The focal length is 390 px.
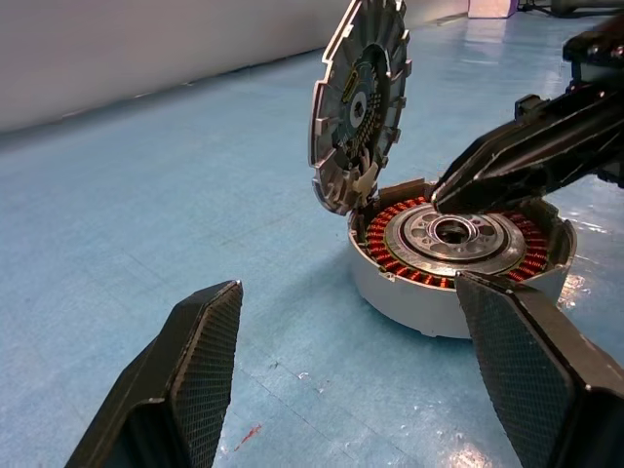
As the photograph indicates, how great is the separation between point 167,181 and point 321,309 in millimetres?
202

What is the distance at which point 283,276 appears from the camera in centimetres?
20.5

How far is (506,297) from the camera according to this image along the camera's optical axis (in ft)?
0.27

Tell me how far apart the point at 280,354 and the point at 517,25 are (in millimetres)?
917

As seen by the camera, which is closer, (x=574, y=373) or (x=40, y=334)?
(x=574, y=373)

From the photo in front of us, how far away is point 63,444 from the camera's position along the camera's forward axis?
0.455 feet

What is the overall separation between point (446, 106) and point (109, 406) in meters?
0.44

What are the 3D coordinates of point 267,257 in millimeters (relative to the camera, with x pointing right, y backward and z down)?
(-26, -220, 12)

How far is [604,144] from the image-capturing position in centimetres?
14.1

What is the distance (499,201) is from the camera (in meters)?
0.15

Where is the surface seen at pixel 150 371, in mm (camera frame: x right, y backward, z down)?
(-28, -66, 23)

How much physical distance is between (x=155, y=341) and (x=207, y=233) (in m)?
0.18

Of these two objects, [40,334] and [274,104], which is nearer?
[40,334]

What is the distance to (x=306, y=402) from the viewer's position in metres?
0.14

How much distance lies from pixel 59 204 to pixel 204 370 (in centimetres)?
29.5

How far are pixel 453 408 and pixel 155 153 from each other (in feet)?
1.12

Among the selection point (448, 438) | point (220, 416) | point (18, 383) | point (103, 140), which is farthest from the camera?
point (103, 140)

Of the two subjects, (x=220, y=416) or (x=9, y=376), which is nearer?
(x=220, y=416)

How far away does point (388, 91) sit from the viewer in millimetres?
180

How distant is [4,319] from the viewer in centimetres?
19.7

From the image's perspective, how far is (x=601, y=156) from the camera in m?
0.14

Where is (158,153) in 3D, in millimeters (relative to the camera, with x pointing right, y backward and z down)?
(-150, -371, -82)

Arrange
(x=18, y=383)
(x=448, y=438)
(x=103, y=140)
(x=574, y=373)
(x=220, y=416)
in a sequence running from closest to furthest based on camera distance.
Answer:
(x=574, y=373) → (x=220, y=416) → (x=448, y=438) → (x=18, y=383) → (x=103, y=140)
